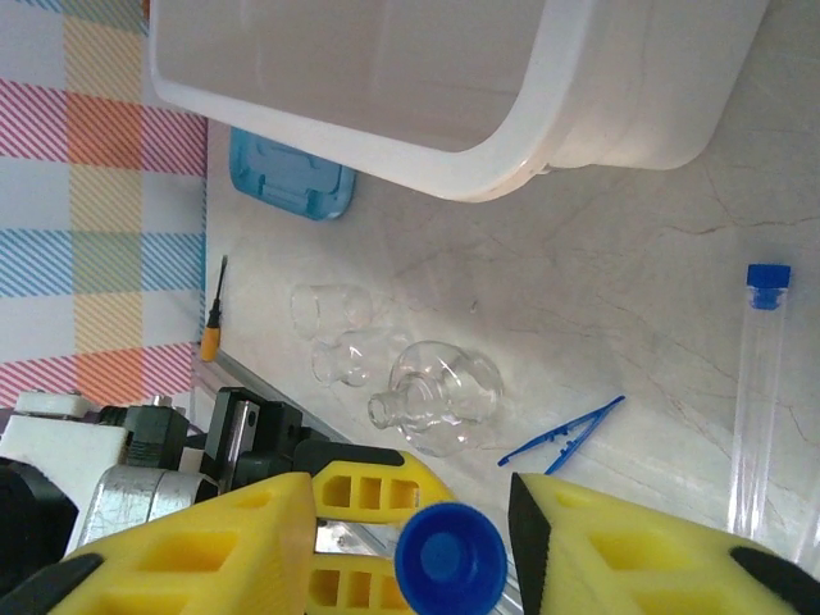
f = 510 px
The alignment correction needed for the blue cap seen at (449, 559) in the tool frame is 1.1 cm right and 5.3 cm down.
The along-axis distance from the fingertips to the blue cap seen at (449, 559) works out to 2.8 cm.
